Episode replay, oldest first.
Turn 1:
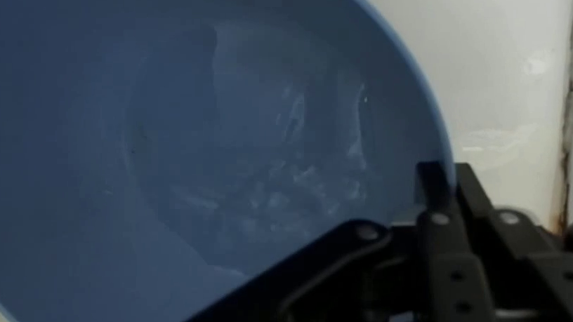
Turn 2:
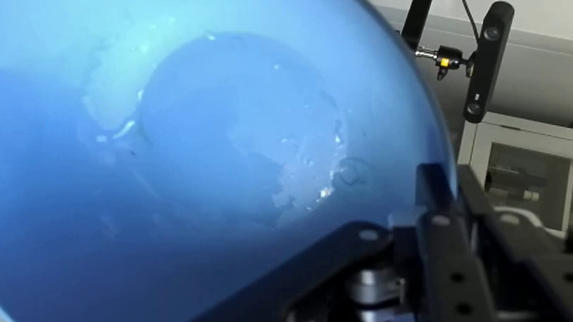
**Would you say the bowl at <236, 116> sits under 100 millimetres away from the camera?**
no

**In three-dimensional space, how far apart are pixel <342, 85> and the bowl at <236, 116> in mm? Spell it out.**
forty-nine millimetres

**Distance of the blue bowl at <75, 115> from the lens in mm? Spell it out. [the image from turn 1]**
two hundred one millimetres

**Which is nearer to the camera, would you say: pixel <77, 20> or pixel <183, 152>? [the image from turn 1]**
pixel <77, 20>

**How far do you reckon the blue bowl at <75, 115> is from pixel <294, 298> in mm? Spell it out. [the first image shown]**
one hundred thirty-six millimetres

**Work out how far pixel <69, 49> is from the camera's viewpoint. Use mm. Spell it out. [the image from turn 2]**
one hundred ninety-four millimetres

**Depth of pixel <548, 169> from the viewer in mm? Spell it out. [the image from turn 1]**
one hundred ninety-two millimetres

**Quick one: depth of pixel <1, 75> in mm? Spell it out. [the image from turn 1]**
one hundred seventy-five millimetres

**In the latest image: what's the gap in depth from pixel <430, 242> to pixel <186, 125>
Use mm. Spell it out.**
one hundred seven millimetres

